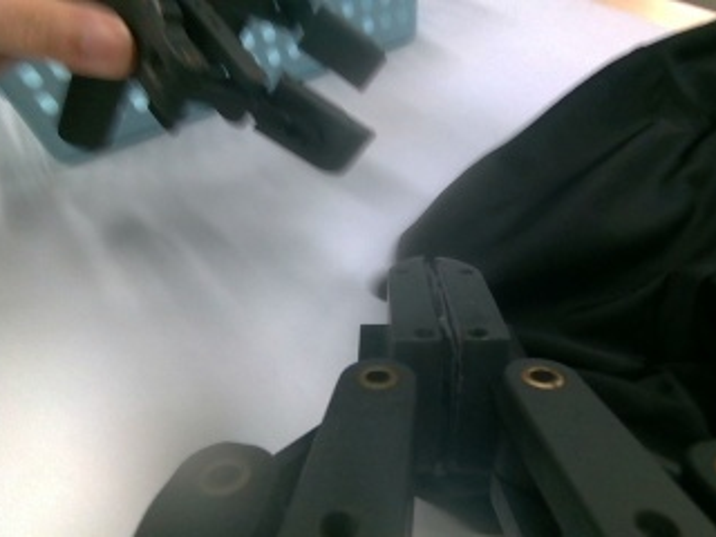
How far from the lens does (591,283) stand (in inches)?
7.71

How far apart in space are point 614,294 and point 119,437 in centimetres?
19.9

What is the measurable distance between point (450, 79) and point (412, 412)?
1.018ft

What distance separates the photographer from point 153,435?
0.183 metres

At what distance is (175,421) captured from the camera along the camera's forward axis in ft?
0.610

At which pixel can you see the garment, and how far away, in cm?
(699, 202), 21.4 cm

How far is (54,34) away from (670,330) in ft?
0.766

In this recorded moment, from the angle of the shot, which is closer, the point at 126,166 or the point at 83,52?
the point at 83,52

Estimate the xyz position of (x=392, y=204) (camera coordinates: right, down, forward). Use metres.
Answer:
(0.018, -0.033, 0.252)

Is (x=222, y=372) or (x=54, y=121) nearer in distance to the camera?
(x=222, y=372)

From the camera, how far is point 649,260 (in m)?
0.196

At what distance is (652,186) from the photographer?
8.76 inches

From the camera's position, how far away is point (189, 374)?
19.8 centimetres

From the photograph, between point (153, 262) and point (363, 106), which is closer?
point (153, 262)

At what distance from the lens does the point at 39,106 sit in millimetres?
274

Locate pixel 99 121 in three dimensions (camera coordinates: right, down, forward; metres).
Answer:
(-0.116, -0.066, 0.225)

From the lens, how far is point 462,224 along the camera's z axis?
0.221 m

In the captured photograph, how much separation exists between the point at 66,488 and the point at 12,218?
0.169 meters
